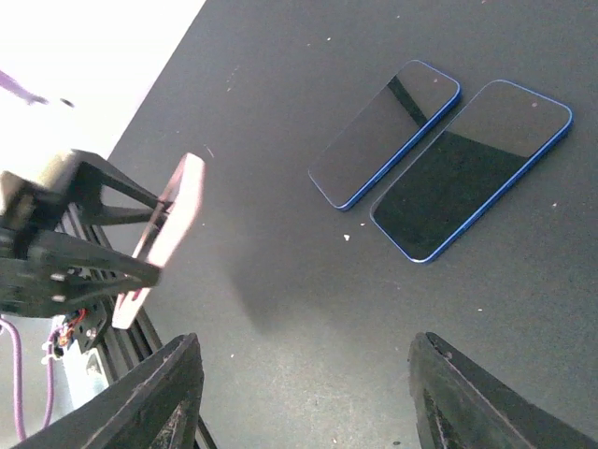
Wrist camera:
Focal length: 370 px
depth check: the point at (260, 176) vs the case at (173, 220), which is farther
the point at (260, 176)
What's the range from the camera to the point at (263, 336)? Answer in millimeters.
343 millimeters
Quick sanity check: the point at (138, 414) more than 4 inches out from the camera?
no
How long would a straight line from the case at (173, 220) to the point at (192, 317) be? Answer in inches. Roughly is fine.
8 inches
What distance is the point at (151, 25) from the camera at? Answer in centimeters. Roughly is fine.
73 centimeters
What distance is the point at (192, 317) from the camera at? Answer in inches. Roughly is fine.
16 inches
